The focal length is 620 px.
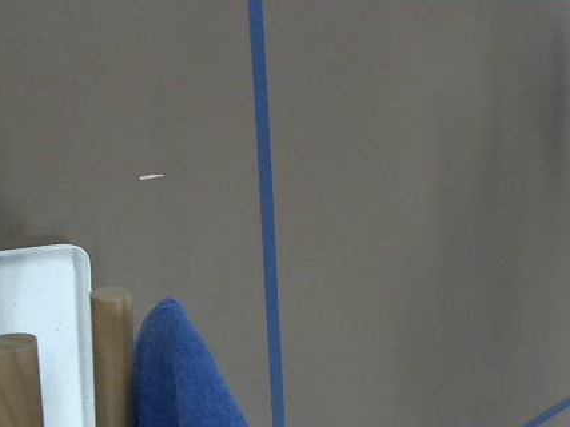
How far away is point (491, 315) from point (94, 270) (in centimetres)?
31.4

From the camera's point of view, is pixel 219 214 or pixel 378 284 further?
pixel 378 284

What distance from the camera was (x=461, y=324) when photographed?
459 mm

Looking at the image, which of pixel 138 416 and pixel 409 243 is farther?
pixel 409 243

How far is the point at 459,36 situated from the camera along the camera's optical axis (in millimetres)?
427

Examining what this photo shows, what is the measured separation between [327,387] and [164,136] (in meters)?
0.189

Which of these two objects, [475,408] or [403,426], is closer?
[403,426]

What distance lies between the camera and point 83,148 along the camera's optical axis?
0.282 meters

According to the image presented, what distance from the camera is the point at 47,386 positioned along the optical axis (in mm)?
281

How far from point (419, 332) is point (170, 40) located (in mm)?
259

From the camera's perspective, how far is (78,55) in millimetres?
276

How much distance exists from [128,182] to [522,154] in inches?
12.35

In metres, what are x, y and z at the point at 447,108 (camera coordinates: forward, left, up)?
(0.427, -0.108, 0.070)

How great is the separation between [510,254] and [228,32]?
286 millimetres

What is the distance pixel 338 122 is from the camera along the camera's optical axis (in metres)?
0.372

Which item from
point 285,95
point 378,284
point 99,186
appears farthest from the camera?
point 378,284

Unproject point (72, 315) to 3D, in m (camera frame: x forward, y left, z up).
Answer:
(0.285, 0.100, -0.048)

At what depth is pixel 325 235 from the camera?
374mm

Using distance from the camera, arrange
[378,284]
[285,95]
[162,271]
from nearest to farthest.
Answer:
[162,271] < [285,95] < [378,284]

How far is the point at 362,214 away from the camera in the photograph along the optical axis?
0.391m

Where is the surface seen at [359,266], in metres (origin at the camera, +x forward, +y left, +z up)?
(0.394, -0.046, -0.033)

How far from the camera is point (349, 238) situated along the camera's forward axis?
386mm

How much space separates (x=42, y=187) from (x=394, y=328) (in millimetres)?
250
